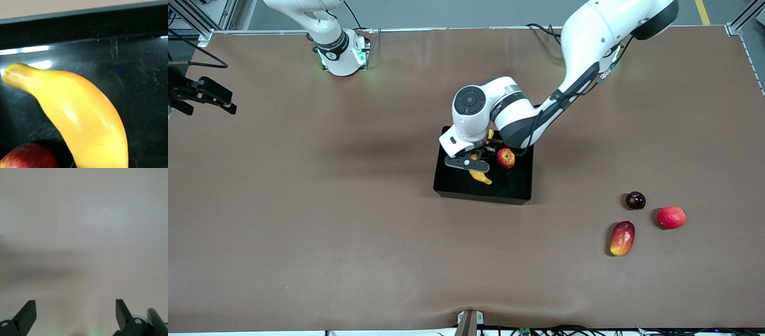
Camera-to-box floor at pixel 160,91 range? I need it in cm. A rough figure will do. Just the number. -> 25
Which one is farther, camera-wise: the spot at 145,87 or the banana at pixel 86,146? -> spot at 145,87
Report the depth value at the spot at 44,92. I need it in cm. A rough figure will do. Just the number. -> 14
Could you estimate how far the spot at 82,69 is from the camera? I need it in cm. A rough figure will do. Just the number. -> 27
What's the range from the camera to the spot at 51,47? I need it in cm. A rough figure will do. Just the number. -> 27
